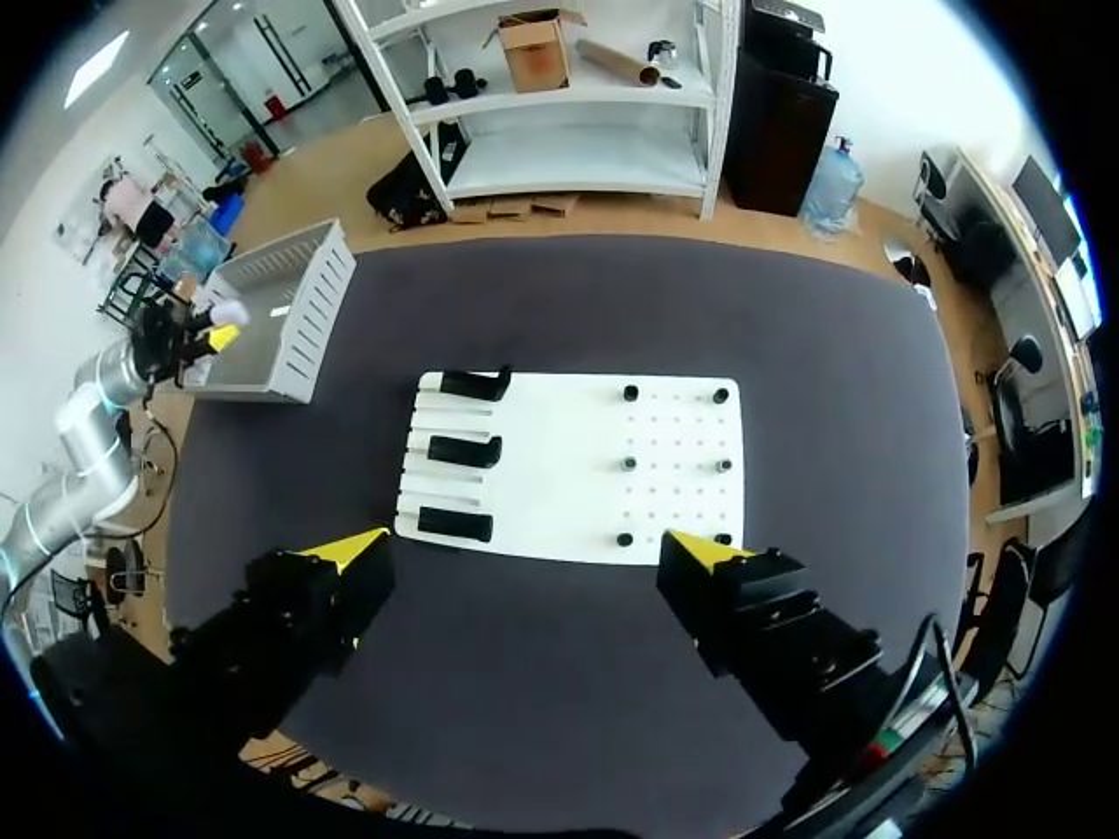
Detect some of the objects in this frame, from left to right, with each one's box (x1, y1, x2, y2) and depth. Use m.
black backpack: [365, 122, 467, 231]; 1.403 m
white pegboard: [395, 372, 745, 565]; 0.294 m
black handle: [418, 507, 493, 544]; 0.273 m
black handle: [428, 435, 502, 468]; 0.295 m
black handle: [439, 365, 512, 402]; 0.315 m
white metal shelf: [448, 126, 706, 199]; 1.329 m
cardboard box: [488, 196, 532, 220]; 1.407 m

